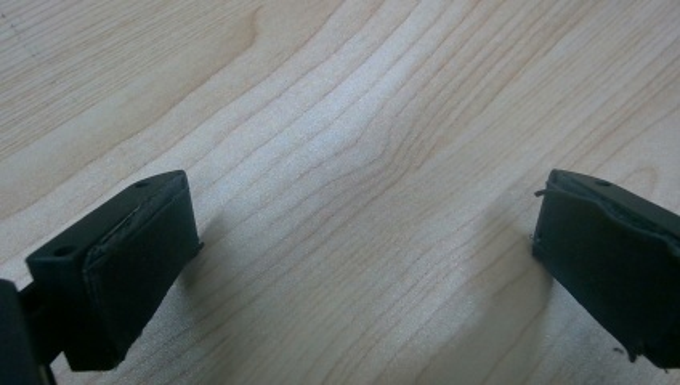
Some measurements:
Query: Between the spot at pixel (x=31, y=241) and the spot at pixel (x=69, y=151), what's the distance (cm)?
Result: Approximately 2.8 cm
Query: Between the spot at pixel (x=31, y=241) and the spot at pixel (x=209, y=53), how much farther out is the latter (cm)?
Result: Approximately 2.5 cm
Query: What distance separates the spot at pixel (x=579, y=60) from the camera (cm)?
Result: Approximately 12.0 cm
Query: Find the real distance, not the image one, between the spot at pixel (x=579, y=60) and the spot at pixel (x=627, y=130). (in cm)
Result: Approximately 3.0 cm
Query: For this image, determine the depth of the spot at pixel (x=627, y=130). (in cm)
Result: Approximately 10.9 cm
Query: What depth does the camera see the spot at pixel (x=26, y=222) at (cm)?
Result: Approximately 9.8 cm
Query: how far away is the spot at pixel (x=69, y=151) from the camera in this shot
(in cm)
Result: Approximately 10.6 cm
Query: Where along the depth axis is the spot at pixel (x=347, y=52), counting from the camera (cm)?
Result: Approximately 12.1 cm
